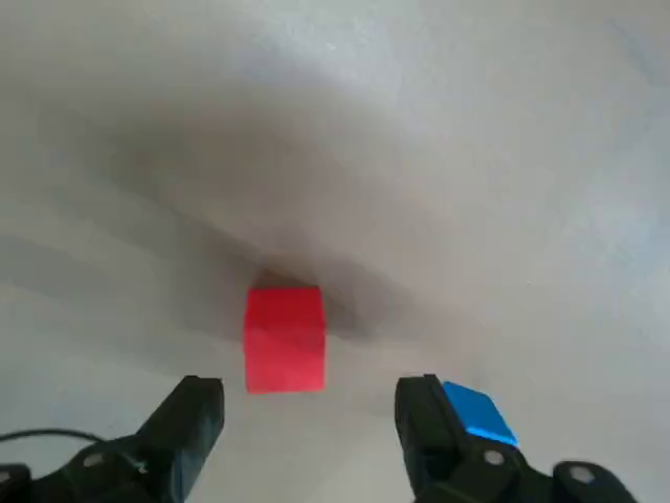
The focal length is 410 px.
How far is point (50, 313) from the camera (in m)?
0.19
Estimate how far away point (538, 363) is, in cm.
24.4
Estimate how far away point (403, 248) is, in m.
0.20
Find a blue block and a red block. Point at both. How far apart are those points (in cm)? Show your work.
Blue block: at (476, 412), depth ~ 22.8 cm
Red block: at (284, 337), depth ~ 16.8 cm
Gap across the image ~ 11.5 cm
Depth gap = 22.8 - 16.8 = 6.0 cm
Straight-line distance = sqrt(gap across the image**2 + depth gap**2) = sqrt(11.5**2 + 6.0**2) = 13.0 cm
